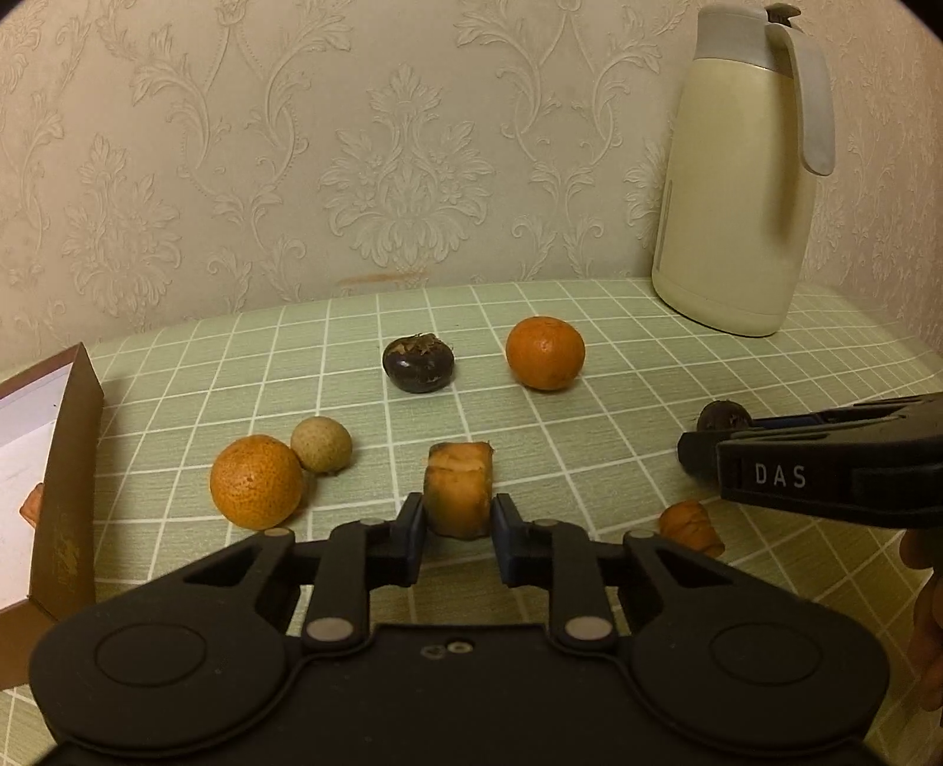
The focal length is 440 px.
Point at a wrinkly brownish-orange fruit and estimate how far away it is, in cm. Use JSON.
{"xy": [460, 492], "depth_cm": 14.0}
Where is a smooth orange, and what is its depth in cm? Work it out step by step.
Pixel: (544, 352)
Edges: (505, 354), (585, 354)
Size in the image = 585 - 505 = 80 px
Real size ≈ 4.3 cm
Depth = focal length · real size / size in the image = 440 · 4.3 / 80 = 23.6 cm
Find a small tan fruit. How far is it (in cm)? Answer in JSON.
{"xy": [321, 442], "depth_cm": 18.0}
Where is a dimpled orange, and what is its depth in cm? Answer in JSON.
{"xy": [256, 481], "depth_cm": 15.1}
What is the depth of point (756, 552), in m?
0.151
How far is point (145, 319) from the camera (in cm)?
32.8
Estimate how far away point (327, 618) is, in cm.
6.2
